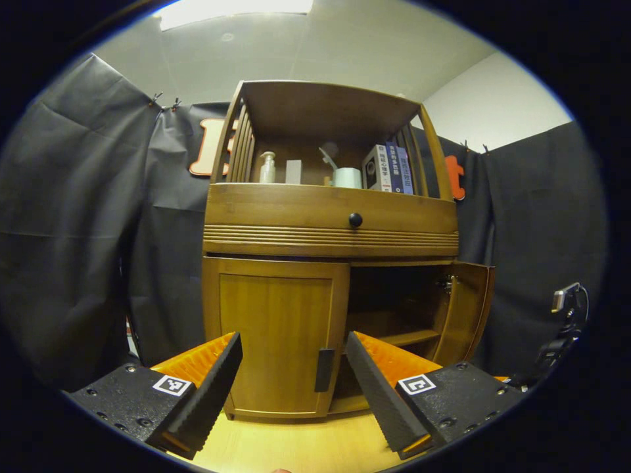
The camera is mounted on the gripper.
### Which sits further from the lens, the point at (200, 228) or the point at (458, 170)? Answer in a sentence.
The point at (458, 170) is the more distant one.

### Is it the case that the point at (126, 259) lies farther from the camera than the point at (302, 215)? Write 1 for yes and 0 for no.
1

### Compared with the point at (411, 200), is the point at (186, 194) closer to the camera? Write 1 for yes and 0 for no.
0

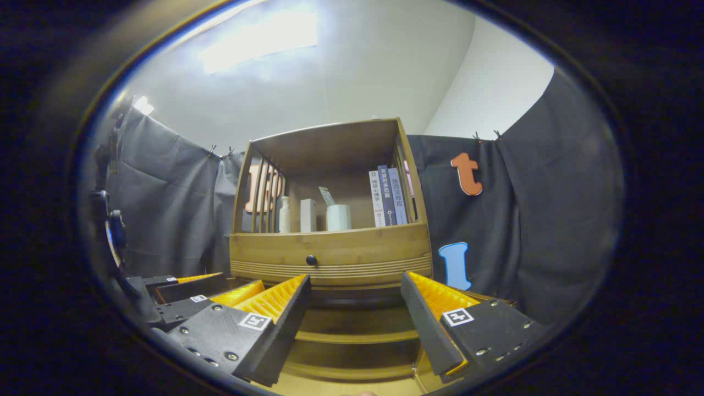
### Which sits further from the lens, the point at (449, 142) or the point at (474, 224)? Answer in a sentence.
The point at (449, 142) is the more distant one.

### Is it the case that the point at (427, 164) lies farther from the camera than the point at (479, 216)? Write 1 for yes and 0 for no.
1

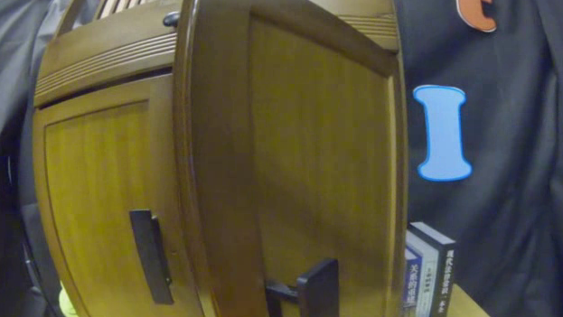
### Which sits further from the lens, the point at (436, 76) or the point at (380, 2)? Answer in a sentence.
The point at (436, 76) is the more distant one.

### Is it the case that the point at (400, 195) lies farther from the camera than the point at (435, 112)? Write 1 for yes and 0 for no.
0

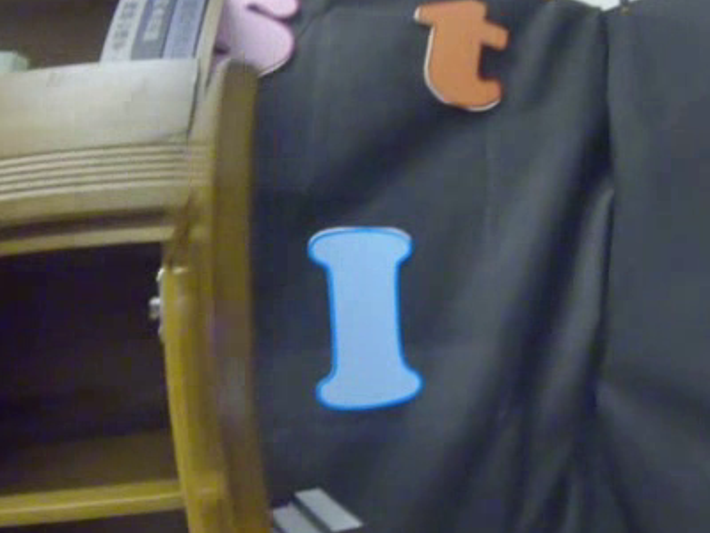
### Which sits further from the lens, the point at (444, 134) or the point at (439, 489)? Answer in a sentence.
The point at (444, 134) is the more distant one.

